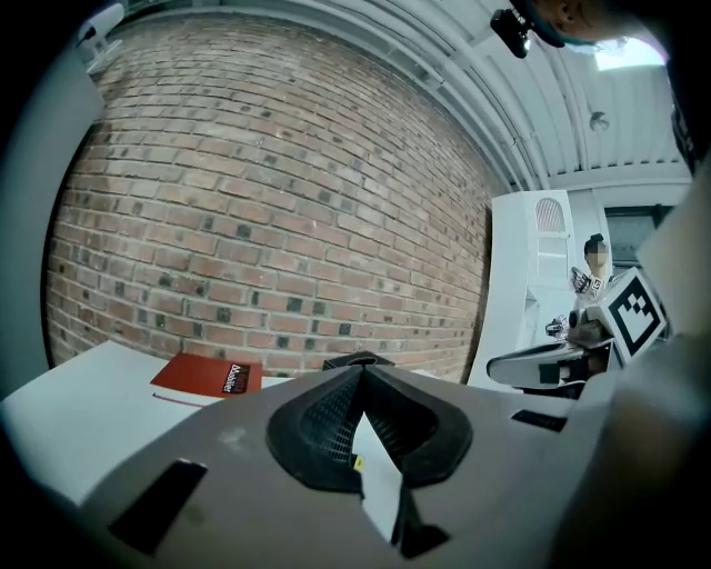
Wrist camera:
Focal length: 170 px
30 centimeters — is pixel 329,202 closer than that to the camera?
no
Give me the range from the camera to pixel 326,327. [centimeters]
51.2 centimeters
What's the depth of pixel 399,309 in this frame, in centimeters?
64.9 centimeters
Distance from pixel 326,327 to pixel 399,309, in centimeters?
30.0 centimeters
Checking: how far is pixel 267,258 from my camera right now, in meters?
0.422 meters
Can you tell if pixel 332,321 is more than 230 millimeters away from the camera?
yes
